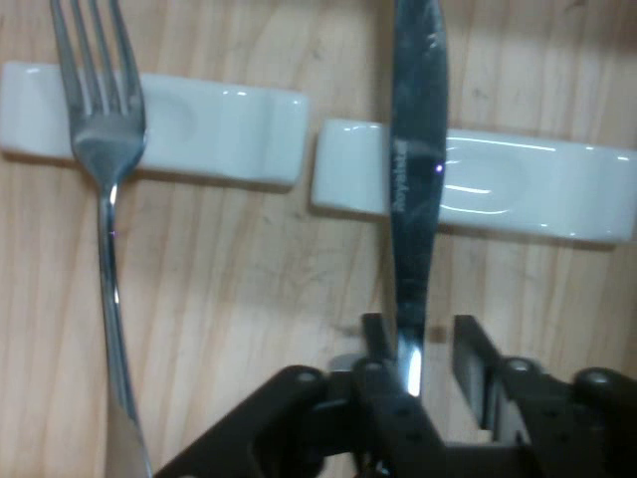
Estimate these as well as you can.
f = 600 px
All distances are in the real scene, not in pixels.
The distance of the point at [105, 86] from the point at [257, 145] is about 6.0 cm.
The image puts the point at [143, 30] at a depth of 23.2 cm.
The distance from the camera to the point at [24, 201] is 23.8 cm.
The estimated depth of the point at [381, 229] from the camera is 23.2 cm.
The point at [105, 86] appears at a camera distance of 22.5 cm.
